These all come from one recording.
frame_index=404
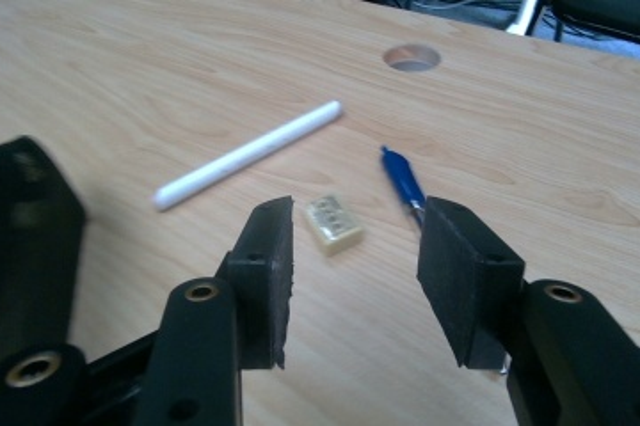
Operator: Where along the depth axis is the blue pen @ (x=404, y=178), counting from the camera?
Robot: 22.9 cm.
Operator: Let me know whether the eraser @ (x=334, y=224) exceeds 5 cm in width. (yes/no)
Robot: No.
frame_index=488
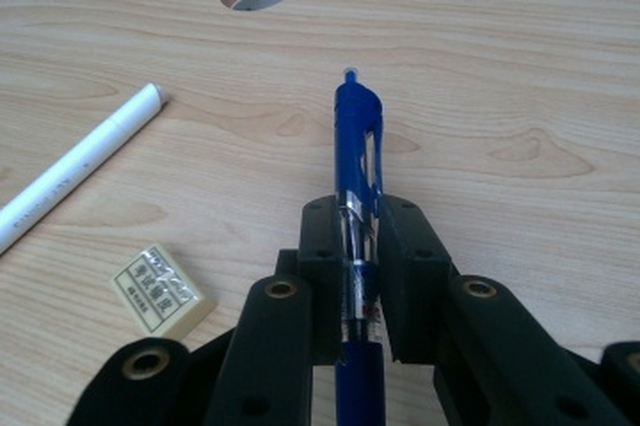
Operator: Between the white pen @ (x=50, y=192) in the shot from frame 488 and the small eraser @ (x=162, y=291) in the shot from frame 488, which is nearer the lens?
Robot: The small eraser.
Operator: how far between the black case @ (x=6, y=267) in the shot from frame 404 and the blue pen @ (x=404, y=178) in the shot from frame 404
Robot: 19.2 cm.
